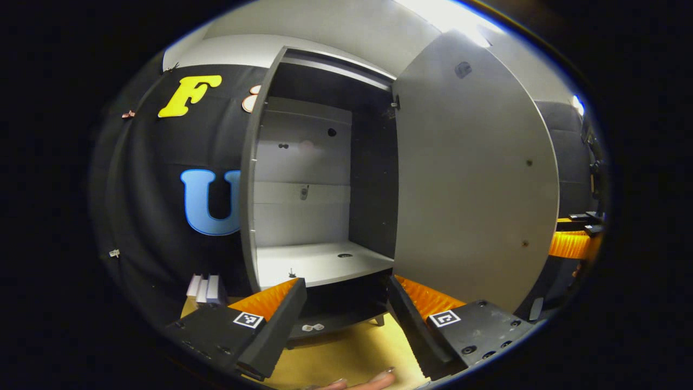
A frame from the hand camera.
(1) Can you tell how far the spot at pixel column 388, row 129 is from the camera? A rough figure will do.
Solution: roughly 0.48 m
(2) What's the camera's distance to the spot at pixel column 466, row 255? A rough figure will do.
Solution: roughly 0.26 m
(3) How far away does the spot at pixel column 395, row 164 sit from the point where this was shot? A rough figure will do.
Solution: roughly 0.46 m
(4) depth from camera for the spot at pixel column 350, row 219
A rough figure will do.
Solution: roughly 0.67 m
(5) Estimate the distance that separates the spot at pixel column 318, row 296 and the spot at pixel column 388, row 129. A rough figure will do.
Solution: roughly 0.68 m
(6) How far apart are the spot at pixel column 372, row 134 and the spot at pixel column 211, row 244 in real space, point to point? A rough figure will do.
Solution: roughly 0.80 m
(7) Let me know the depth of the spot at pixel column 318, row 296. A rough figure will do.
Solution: roughly 0.53 m
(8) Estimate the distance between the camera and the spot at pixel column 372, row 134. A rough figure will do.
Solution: roughly 0.54 m
